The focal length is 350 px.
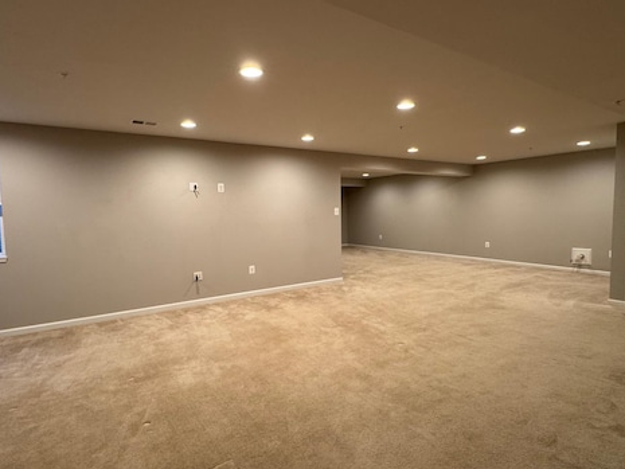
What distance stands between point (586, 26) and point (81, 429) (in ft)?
11.4

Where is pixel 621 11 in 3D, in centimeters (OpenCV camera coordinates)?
(129, -94, 151)

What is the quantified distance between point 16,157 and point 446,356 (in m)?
4.81

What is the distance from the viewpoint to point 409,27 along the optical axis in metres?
1.62

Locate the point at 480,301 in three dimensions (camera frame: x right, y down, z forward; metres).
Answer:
(2.32, 0.93, 4.90)

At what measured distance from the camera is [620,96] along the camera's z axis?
270cm

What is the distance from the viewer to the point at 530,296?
17.0ft

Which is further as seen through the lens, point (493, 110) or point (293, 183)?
point (293, 183)

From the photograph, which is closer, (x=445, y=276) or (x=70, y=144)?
(x=70, y=144)

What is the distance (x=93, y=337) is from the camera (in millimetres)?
3602

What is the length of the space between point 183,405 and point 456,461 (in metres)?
1.72

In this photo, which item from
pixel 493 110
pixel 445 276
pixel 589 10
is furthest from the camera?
pixel 445 276

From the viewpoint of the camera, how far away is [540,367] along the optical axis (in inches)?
114

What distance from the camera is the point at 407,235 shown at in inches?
380

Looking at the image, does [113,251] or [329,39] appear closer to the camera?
[329,39]

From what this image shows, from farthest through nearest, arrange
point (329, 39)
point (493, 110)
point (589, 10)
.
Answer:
point (493, 110) > point (329, 39) > point (589, 10)

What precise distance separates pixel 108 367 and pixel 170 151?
9.05 ft

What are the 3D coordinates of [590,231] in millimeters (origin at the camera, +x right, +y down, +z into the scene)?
(5134, -48, 6616)

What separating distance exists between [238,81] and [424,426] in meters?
2.68

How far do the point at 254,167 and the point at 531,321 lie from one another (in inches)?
161

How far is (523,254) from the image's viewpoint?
7.59m

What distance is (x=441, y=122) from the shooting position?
415 centimetres

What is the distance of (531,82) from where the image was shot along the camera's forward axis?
2.81m
